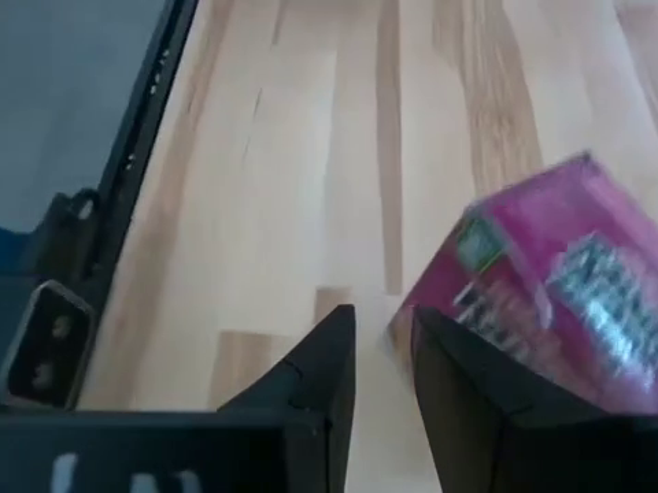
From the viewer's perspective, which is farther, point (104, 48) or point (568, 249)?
point (104, 48)

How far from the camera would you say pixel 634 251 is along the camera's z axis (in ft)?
0.34

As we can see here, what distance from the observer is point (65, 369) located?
0.18 meters

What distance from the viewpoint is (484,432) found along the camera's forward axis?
68 millimetres

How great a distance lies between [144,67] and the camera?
282mm

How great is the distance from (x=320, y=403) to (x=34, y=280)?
14.0 cm

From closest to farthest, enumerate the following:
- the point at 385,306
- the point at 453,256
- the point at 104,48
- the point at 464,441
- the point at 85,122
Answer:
the point at 464,441 < the point at 453,256 < the point at 385,306 < the point at 85,122 < the point at 104,48

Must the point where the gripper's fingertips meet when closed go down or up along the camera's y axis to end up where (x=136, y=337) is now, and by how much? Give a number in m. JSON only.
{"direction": "down", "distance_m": 0.023}

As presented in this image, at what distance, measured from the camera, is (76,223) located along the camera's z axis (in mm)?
212

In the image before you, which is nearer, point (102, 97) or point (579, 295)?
point (579, 295)

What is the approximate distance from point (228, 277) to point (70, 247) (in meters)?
0.07

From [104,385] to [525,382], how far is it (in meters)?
0.19

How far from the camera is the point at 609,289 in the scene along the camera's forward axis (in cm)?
10.0

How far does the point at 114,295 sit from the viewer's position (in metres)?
0.22

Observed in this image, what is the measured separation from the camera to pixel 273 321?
21.6 cm

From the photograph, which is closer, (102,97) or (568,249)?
(568,249)

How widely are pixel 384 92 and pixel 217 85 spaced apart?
10.6cm

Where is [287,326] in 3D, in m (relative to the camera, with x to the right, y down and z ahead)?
(-0.020, 0.039, 0.216)

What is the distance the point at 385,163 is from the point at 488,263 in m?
0.16

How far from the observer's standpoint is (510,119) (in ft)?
0.95

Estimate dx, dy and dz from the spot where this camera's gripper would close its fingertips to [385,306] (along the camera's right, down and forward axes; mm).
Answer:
(15, 11, 116)

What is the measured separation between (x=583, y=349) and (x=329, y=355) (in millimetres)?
60

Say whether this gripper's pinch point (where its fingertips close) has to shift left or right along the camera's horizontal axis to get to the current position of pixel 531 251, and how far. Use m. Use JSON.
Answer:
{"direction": "right", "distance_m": 0.034}

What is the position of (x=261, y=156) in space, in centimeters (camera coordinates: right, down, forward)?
(-3.9, -5.2, 26.0)

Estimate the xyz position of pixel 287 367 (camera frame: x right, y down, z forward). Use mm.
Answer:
(-7, 20, 73)

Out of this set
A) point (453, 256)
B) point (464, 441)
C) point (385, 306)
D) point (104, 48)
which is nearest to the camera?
point (464, 441)

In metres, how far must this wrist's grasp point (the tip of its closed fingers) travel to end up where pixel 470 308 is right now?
0.03
